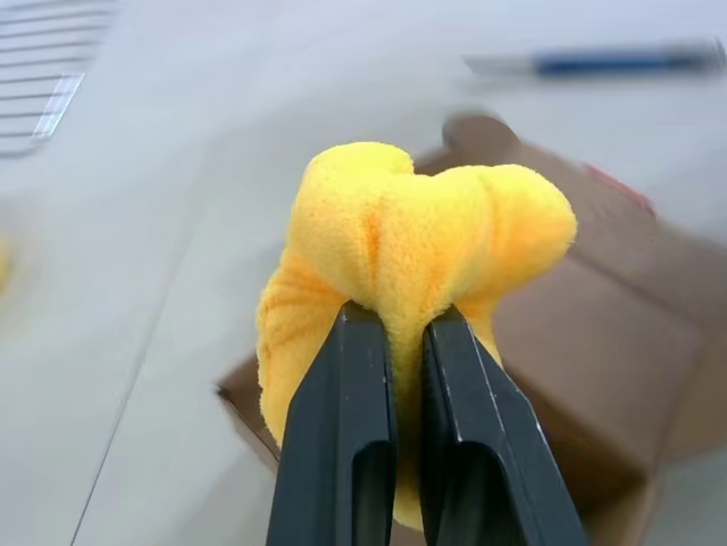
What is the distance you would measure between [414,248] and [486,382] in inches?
1.00

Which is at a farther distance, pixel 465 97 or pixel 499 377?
pixel 465 97

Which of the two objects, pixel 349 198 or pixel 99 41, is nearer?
pixel 349 198

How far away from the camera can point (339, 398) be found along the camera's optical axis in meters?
0.06

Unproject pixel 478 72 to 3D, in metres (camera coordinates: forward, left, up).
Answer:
(0.329, -0.085, 0.148)

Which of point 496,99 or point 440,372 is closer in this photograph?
point 440,372

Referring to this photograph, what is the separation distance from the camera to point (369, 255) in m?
0.08

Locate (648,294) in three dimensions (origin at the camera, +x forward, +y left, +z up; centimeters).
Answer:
(19.6, -12.5, -0.9)

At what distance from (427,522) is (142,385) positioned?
0.26 meters

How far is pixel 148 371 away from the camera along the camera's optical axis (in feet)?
0.92

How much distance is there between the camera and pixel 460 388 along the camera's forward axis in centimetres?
6.4

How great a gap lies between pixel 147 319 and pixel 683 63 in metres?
0.39

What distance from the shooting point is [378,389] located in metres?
0.06

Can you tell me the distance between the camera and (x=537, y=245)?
9.4cm

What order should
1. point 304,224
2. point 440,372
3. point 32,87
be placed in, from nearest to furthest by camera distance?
point 440,372 → point 304,224 → point 32,87

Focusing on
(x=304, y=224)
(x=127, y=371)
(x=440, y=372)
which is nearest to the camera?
(x=440, y=372)

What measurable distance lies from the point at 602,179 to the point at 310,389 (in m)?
0.26

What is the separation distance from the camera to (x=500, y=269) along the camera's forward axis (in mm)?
92

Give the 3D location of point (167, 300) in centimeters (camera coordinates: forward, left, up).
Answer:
(30.4, 13.2, -1.8)

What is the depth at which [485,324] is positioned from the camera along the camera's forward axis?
0.10 meters

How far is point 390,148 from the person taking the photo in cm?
11.7

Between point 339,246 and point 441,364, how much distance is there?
2.9 centimetres
